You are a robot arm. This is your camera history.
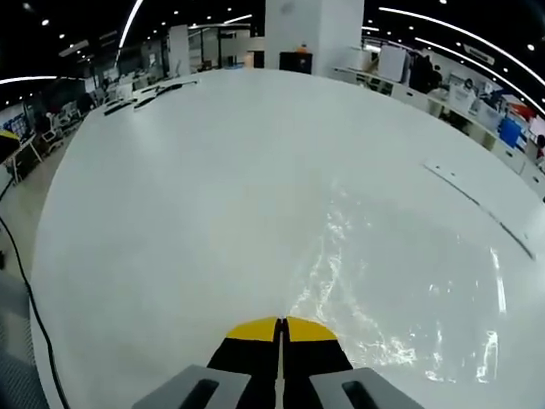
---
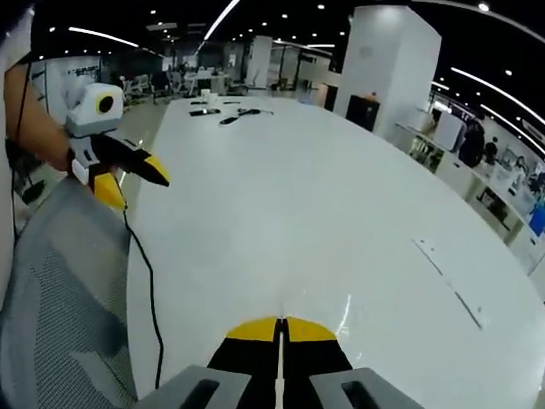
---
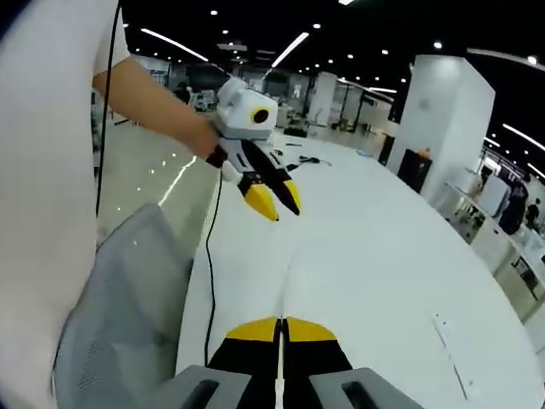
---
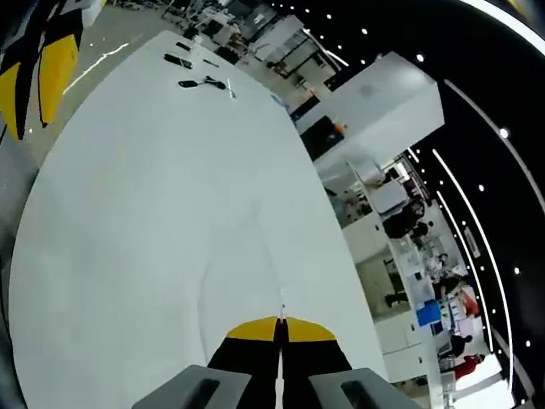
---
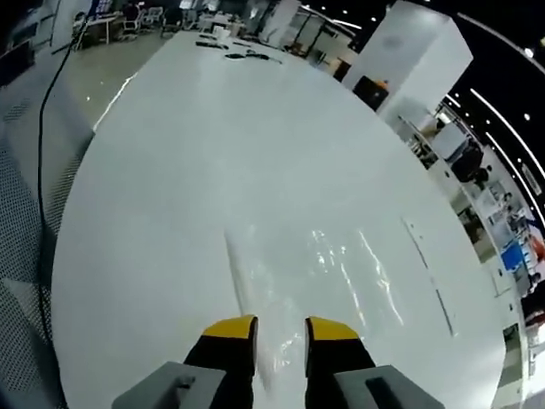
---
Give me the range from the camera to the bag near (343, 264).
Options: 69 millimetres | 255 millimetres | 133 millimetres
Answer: 255 millimetres
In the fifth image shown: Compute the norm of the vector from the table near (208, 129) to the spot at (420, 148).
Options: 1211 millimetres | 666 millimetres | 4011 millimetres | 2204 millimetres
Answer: 4011 millimetres
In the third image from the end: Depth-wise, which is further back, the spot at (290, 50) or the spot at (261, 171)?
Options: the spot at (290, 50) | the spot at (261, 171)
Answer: the spot at (290, 50)
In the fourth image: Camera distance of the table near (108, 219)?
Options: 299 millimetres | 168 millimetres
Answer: 299 millimetres
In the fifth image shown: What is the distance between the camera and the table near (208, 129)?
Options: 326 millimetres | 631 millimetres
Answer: 326 millimetres
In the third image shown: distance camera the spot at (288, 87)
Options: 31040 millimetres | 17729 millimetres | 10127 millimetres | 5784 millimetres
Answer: 5784 millimetres
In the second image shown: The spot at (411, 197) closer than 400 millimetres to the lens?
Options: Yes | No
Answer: No
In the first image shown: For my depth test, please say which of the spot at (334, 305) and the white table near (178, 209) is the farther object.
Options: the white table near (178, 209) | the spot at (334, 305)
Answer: the white table near (178, 209)
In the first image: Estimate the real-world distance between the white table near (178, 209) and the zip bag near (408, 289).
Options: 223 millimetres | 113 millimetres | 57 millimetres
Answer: 223 millimetres
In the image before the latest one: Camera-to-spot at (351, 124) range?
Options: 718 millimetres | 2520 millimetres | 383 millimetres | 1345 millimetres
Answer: 2520 millimetres
